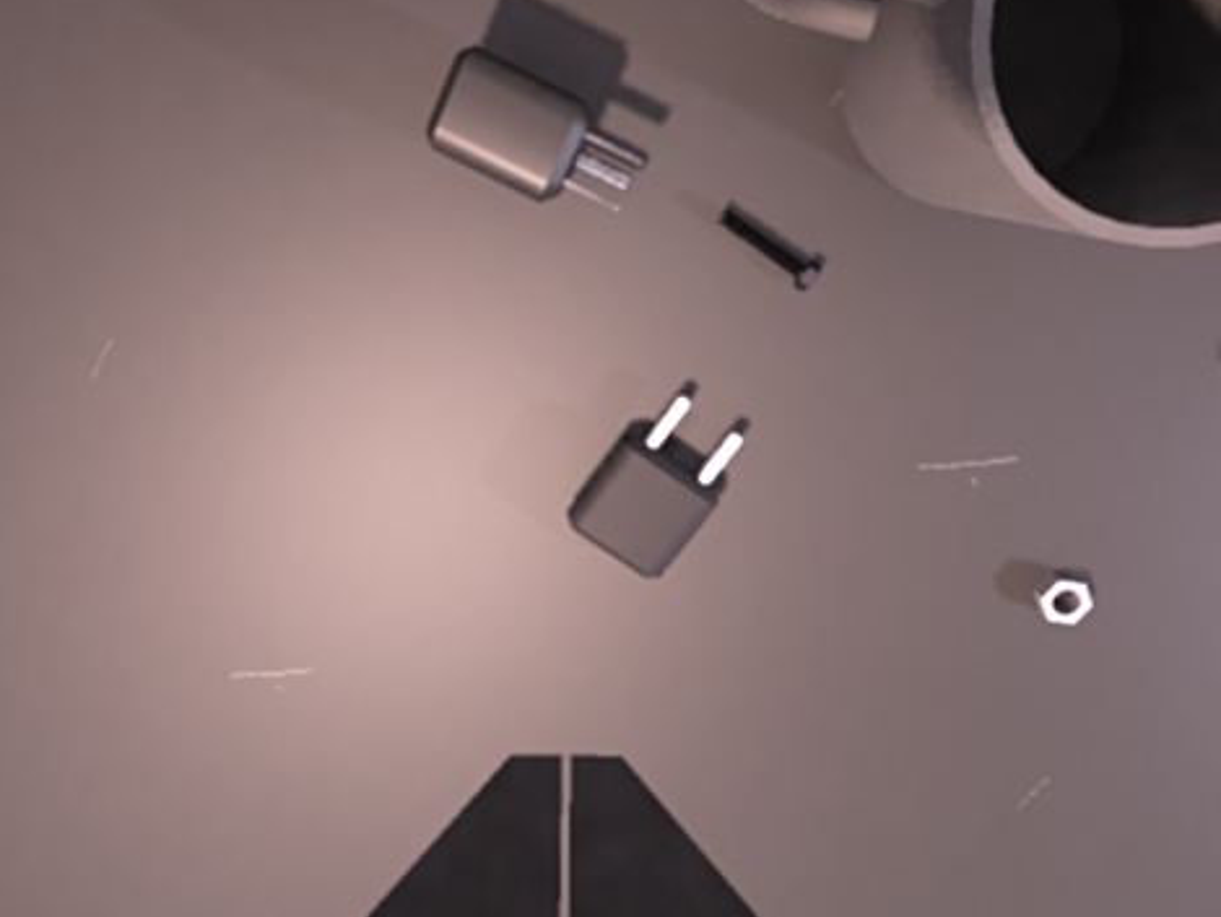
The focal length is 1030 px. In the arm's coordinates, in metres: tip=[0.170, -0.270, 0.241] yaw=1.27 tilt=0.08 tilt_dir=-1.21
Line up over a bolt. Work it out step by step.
Bolt: pixel (772, 250)
Where the gripper would land: (614, 359)
Error right in the picture: about 0.044 m
Error up in the picture: about 0.034 m
Picture right, in the arm's axes = (cos(yaw), sin(yaw)) = (cos(1.27), sin(1.27)) = (0.296, 0.955)
Picture up, in the arm's axes = (-sin(yaw), cos(yaw)) = (-0.955, 0.296)
Move = error right * picture right + error up * picture up = 0.044 * (0.296, 0.955) + 0.034 * (-0.955, 0.296) = (-0.019, 0.052) m
New position = tip + move = (0.170, -0.270) + (-0.019, 0.052) = (0.151, -0.218) m
Distance to move = sqrt((-0.019)^2 + 0.052^2) = 0.055 m
Lined up to begin with (within 0.02 m)? 0.055 >= 0.02, so no
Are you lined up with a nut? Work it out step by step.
Nut: pixel (1071, 606)
Where the gripper would land: (614, 359)
Error right in the picture: about 0.142 m
Error up in the picture: about -0.072 m
Picture right, in the arm's axes = (cos(yaw), sin(yaw)) = (cos(1.27), sin(1.27)) = (0.296, 0.955)
Picture up, in the arm's axes = (-sin(yaw), cos(yaw)) = (-0.955, 0.296)
Move = error right * picture right + error up * picture up = 0.142 * (0.296, 0.955) + (-0.072) * (-0.955, 0.296) = (0.111, 0.114) m
New position = tip + move = (0.170, -0.270) + (0.111, 0.114) = (0.281, -0.156) m
Distance to move = sqrt(0.111^2 + 0.114^2) = 0.159 m
Lined up (within 0.02 m)? 0.159 >= 0.02, so no
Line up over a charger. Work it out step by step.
Charger: pixel (648, 500)
Where the gripper would land: (614, 359)
Error right in the picture: about 0.011 m
Error up in the picture: about -0.039 m
Picture right, in the arm's axes = (cos(yaw), sin(yaw)) = (cos(1.27), sin(1.27)) = (0.296, 0.955)
Picture up, in the arm's axes = (-sin(yaw), cos(yaw)) = (-0.955, 0.296)
Move = error right * picture right + error up * picture up = 0.011 * (0.296, 0.955) + (-0.039) * (-0.955, 0.296) = (0.041, -0.001) m
New position = tip + move = (0.170, -0.270) + (0.041, -0.001) = (0.211, -0.271) m
Distance to move = sqrt(0.041^2 + (-0.001)^2) = 0.041 m
Lined up to begin with (within 0.02 m)? 0.041 >= 0.02, so no
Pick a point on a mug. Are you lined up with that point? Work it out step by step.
Mug: pixel (1063, 89)
Where the gripper would land: (614, 359)
Error right in the picture: about 0.116 m
Error up in the picture: about 0.076 m
Picture right, in the arm's axes = (cos(yaw), sin(yaw)) = (cos(1.27), sin(1.27)) = (0.296, 0.955)
Picture up, in the arm's axes = (-sin(yaw), cos(yaw)) = (-0.955, 0.296)
Move = error right * picture right + error up * picture up = 0.116 * (0.296, 0.955) + 0.076 * (-0.955, 0.296) = (-0.038, 0.133) m
New position = tip + move = (0.170, -0.270) + (-0.038, 0.133) = (0.132, -0.137) m
Distance to move = sqrt((-0.038)^2 + 0.133^2) = 0.138 m
Lined up (within 0.02 m)? 0.138 >= 0.02, so no
